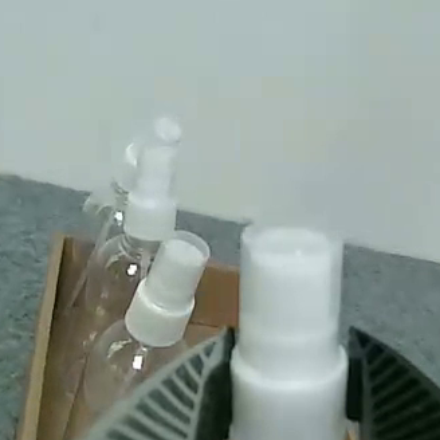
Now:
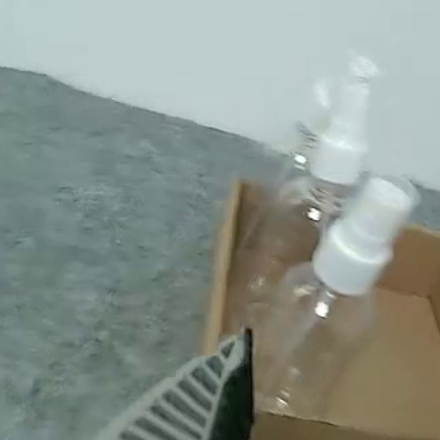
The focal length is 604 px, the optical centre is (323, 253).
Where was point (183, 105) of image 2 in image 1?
[6, 159]
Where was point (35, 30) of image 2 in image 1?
out of view
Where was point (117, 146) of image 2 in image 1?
out of view
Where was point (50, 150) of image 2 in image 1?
out of view
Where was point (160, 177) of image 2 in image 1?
out of view
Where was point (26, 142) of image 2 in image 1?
out of view
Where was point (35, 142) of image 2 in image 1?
out of view
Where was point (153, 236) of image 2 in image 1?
out of view
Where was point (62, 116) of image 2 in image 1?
out of view
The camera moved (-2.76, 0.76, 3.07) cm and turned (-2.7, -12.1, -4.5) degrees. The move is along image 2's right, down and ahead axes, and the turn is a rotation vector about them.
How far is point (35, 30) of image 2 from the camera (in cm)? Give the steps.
Match in image 1: out of view, so can't triangulate
Depth by eye ≈ 51.8 cm
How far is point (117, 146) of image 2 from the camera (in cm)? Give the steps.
Match in image 1: out of view, so can't triangulate
Depth by eye ≈ 47.4 cm
